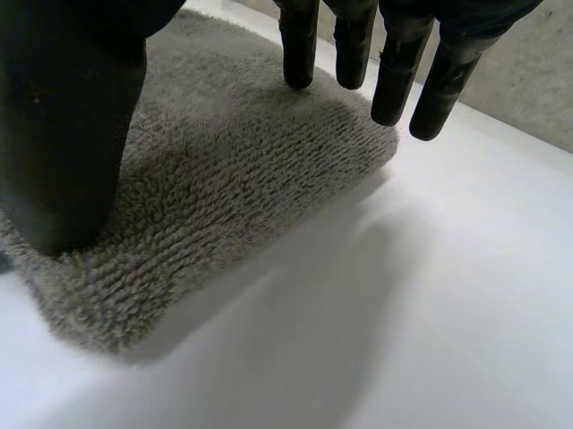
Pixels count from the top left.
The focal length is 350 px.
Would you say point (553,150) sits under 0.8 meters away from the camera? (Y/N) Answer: Y
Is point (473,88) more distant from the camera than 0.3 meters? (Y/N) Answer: Y
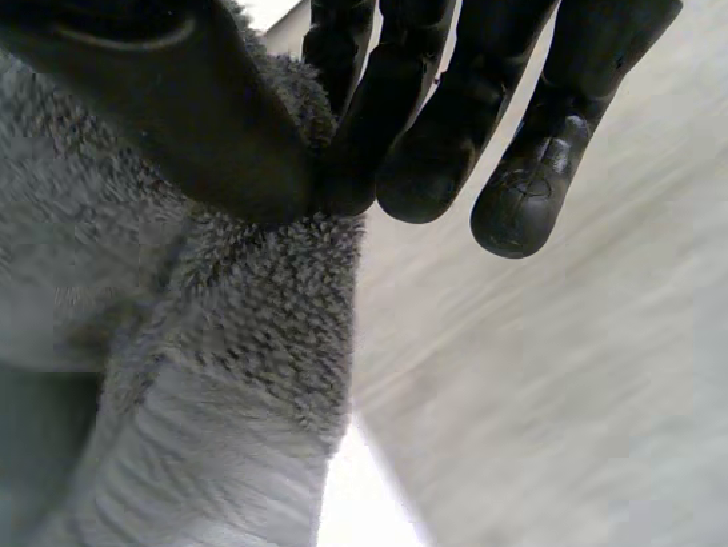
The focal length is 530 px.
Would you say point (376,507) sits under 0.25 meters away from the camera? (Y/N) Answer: N
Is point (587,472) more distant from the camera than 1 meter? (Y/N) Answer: N
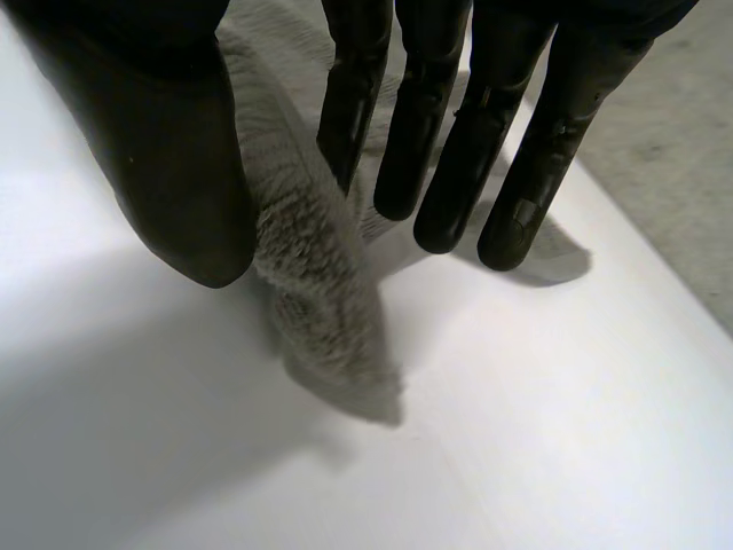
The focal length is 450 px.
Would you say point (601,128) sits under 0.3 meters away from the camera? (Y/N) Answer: N
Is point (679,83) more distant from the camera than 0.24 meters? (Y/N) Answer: Y
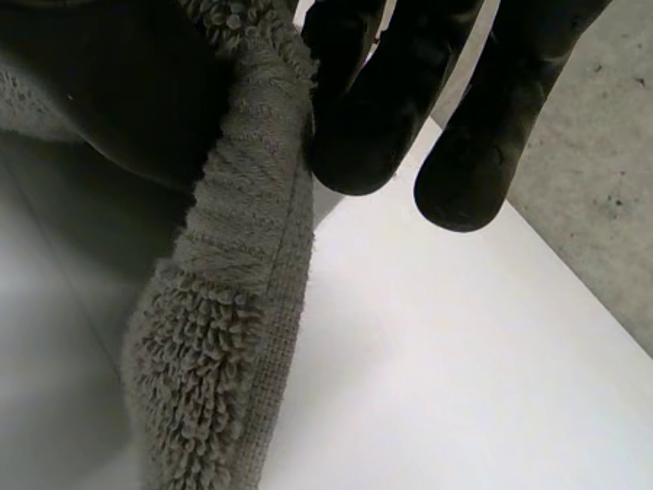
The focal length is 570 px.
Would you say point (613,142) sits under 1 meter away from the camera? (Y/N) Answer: Y
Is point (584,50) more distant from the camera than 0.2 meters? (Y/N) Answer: Y
